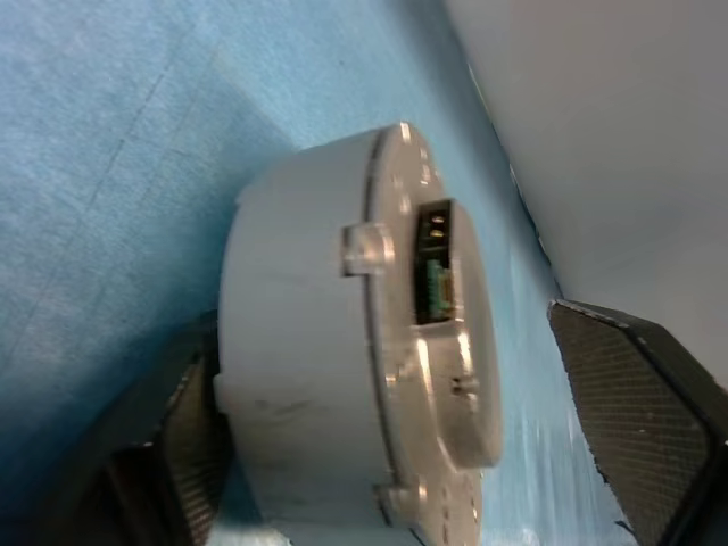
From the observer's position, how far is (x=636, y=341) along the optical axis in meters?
0.07

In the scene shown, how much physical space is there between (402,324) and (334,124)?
11.0 centimetres

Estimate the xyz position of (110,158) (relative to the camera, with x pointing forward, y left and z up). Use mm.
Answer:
(87, 49, 24)

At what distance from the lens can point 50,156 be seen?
0.255ft

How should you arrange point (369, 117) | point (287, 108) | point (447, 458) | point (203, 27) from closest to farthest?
point (447, 458), point (203, 27), point (287, 108), point (369, 117)

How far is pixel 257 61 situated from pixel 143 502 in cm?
11.7

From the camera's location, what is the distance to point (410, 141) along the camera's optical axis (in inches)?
3.91

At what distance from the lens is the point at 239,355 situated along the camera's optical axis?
0.234 ft

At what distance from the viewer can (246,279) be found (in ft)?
0.24

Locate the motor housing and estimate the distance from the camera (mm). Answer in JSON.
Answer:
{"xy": [308, 341], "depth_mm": 68}

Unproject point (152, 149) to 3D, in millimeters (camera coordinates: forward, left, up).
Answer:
(95, 44, 28)

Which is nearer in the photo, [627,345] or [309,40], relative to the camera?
[627,345]

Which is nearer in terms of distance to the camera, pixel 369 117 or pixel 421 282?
pixel 421 282

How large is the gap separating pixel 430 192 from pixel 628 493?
72 mm

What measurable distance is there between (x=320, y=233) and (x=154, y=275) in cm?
3.9

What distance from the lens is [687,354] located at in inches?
2.77

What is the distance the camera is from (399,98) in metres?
0.22

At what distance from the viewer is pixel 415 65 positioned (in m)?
0.25
